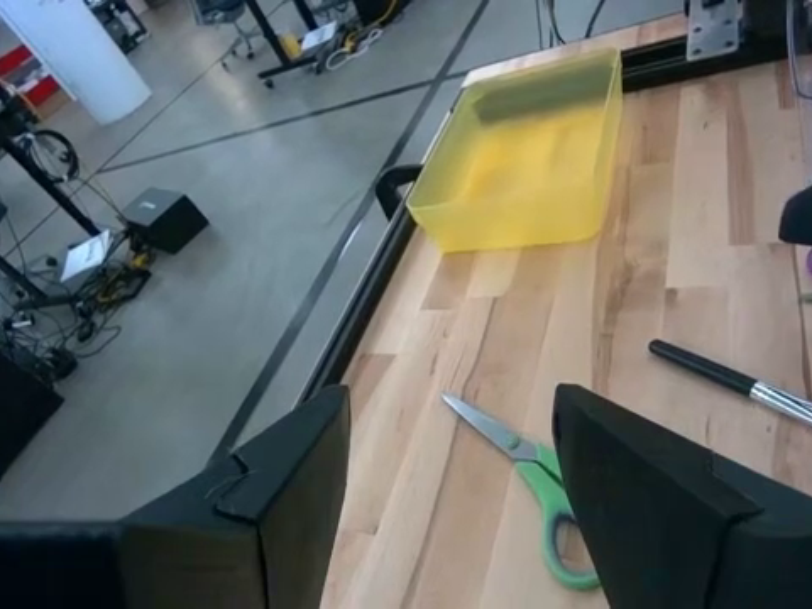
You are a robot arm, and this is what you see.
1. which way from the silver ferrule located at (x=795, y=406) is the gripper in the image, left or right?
left
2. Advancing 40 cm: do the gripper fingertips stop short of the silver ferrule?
No
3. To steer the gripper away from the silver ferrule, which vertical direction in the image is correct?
up
